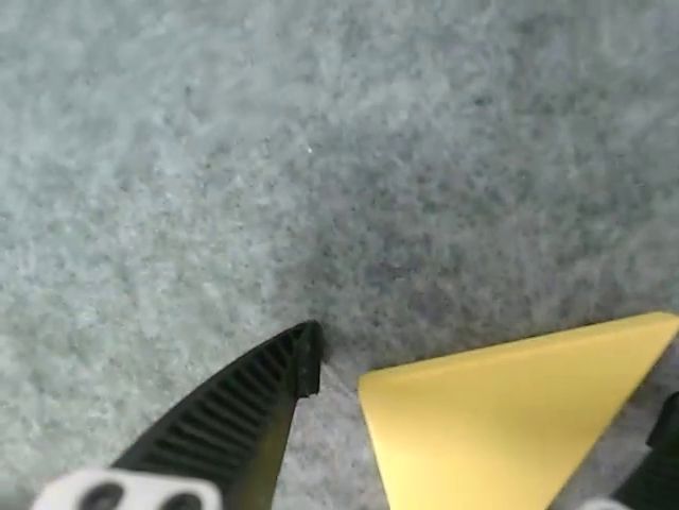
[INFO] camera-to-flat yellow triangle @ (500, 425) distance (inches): 4.5
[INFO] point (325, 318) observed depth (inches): 4.8
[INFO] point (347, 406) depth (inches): 4.9
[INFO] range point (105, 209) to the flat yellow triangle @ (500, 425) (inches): 4.5
